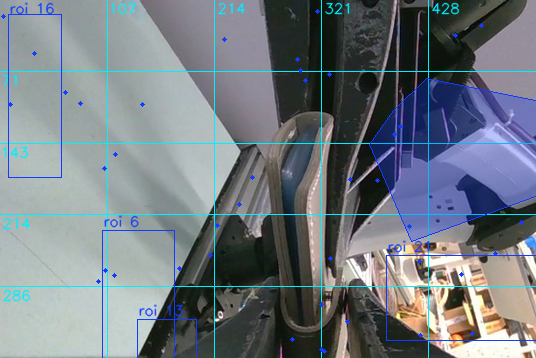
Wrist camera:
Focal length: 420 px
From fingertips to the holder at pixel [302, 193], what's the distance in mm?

49mm.

